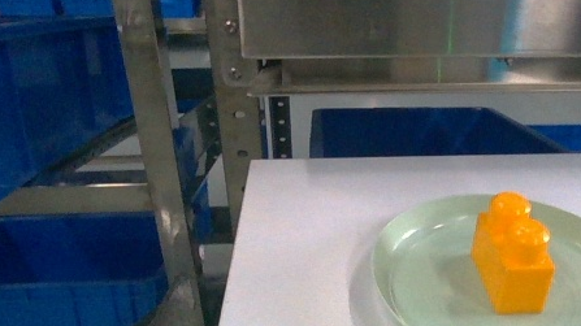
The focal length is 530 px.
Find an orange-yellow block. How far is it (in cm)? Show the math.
Position in the image: (508, 252)
Endpoints: (502, 194), (521, 312)
Apparent size = √((521 − 502)² + (312 − 194)²) = 120 px
Actual size ≈ 7.5 cm
Distance from the camera = focal length × actual size ÷ apparent size = 530 × 7.5 ÷ 120 = 33.1 cm
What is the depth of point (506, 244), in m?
0.316
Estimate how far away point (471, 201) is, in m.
0.412
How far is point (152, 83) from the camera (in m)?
0.553
